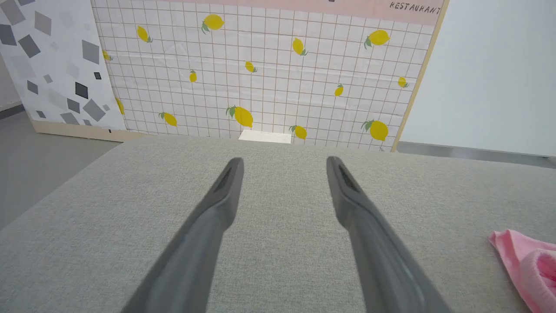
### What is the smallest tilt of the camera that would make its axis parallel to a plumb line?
About 58 deg

